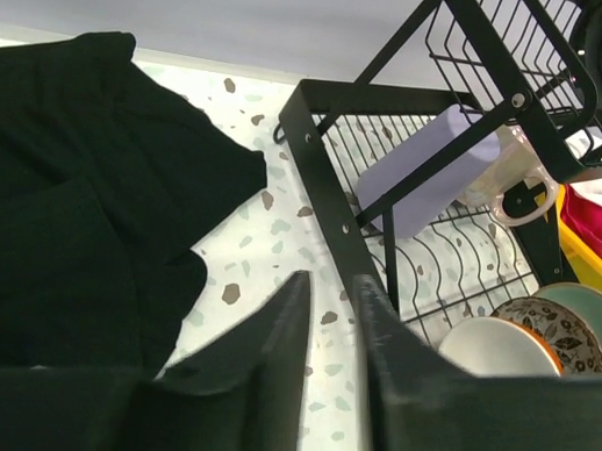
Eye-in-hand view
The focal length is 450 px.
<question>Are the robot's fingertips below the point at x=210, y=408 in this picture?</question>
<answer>no</answer>
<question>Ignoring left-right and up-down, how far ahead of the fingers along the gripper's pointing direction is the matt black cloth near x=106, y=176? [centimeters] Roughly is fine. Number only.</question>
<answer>17</answer>
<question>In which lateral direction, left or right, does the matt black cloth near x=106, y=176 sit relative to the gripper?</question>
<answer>left</answer>
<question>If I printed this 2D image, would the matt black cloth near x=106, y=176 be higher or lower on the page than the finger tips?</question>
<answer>higher</answer>
